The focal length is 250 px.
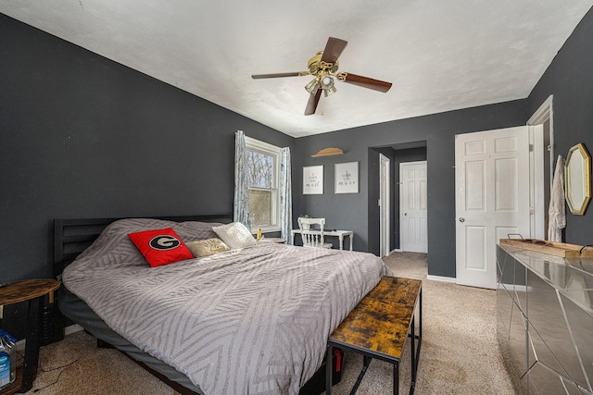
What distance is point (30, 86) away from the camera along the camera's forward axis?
206cm

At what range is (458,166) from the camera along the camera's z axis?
12.2ft

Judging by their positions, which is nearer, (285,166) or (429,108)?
(429,108)

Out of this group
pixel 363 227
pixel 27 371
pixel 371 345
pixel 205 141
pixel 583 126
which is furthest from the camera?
pixel 363 227

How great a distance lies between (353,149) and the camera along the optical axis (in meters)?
4.80

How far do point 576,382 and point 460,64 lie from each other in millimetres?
2813

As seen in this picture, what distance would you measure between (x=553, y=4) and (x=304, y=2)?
181 centimetres

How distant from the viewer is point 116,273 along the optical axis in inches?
74.2

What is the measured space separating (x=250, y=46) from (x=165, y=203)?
1997mm

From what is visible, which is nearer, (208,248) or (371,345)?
(371,345)

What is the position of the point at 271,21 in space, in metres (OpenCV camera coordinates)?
(-0.20, -1.40, 1.98)

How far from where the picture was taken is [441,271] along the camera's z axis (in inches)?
154

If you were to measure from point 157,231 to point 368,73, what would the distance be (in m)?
2.74

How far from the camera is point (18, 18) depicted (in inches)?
78.4

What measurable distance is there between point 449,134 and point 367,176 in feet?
4.71

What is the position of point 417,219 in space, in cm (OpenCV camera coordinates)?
(293, 54, 604)

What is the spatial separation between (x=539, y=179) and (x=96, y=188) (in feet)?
16.7

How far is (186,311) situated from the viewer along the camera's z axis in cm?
120

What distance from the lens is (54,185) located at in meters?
2.16

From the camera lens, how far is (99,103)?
2469 mm

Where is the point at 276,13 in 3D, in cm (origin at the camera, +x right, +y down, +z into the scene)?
(-15, -140, 189)

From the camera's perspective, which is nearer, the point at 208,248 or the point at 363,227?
the point at 208,248

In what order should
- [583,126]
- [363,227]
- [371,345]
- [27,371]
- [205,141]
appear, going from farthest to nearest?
[363,227]
[205,141]
[583,126]
[27,371]
[371,345]
